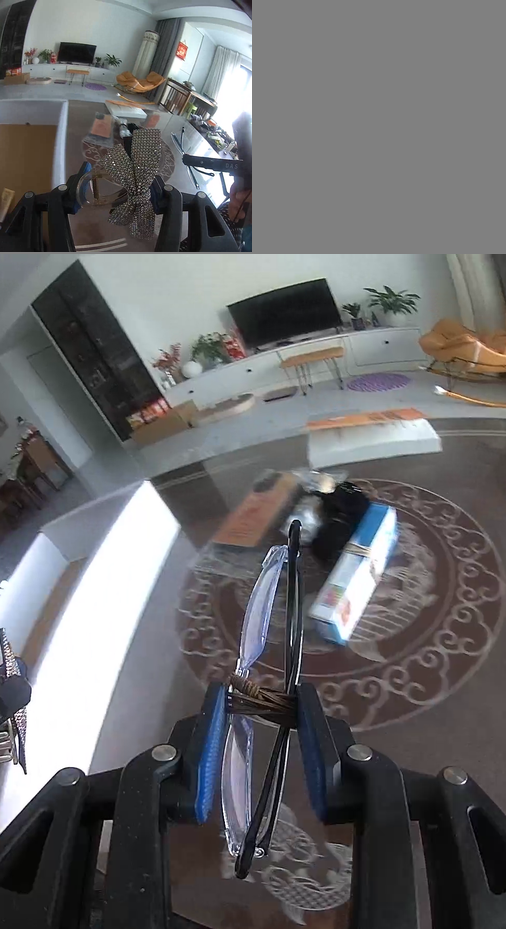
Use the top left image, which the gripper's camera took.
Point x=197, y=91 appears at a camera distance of 3.3 m.
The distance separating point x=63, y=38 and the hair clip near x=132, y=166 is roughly 3.4 m.
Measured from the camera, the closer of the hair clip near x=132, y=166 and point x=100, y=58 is the hair clip near x=132, y=166.
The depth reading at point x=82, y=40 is 2.4 m.
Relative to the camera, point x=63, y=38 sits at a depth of 2.1 m.
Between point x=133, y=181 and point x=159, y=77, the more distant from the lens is point x=159, y=77.
